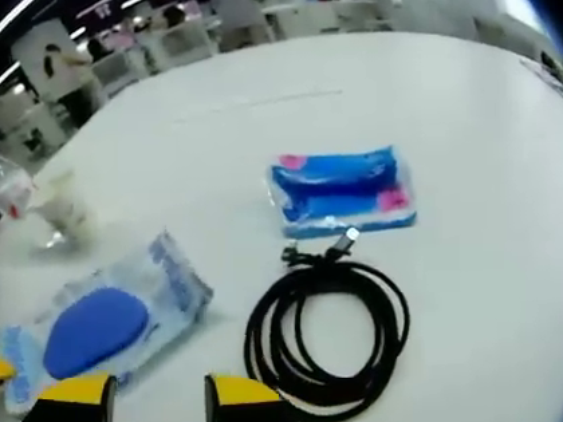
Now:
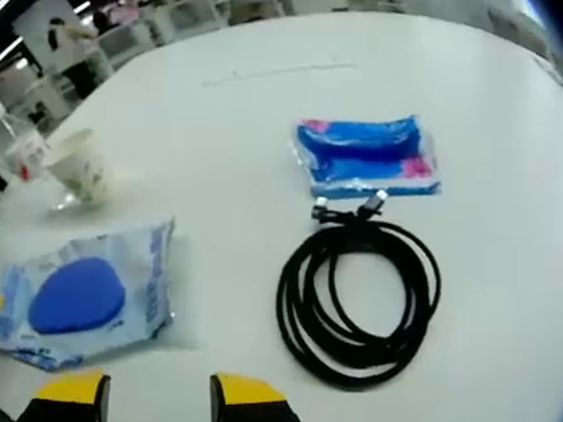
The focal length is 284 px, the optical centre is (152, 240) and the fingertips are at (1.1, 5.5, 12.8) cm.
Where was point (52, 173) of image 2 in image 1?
[39, 213]
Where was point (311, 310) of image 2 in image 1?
[278, 353]
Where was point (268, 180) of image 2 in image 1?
[243, 220]
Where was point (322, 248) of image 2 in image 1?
[290, 291]
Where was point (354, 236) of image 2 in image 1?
[324, 276]
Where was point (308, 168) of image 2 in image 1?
[282, 208]
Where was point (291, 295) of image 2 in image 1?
[258, 339]
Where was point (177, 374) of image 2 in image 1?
[170, 401]
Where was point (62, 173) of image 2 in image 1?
[48, 214]
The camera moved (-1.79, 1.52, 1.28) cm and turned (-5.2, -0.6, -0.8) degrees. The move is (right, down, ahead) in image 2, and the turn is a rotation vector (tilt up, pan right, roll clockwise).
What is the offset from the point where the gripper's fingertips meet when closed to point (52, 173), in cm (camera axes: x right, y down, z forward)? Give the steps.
In image 1: (39, 213)
Lens distortion: too large to triangulate
Depth by eye ~ 30.7 cm
Right of the camera ~ -11.5 cm
Down from the camera ~ -7.7 cm
Offset = (right, down, depth) - fingertips = (-11.5, -7.7, 30.7) - (1.1, 5.5, 12.8) = (-12.6, -13.2, 17.9) cm
Would closing now pinch that exact spot? no
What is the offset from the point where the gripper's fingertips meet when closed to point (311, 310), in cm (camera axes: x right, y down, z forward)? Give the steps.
In image 1: (278, 353)
Lens distortion: too large to triangulate
Depth by eye ~ 15.2 cm
Right of the camera ~ 9.8 cm
Down from the camera ~ 4.3 cm
Offset = (right, down, depth) - fingertips = (9.8, 4.3, 15.2) - (1.1, 5.5, 12.8) = (8.7, -1.2, 2.4) cm
Would closing now pinch that exact spot? no
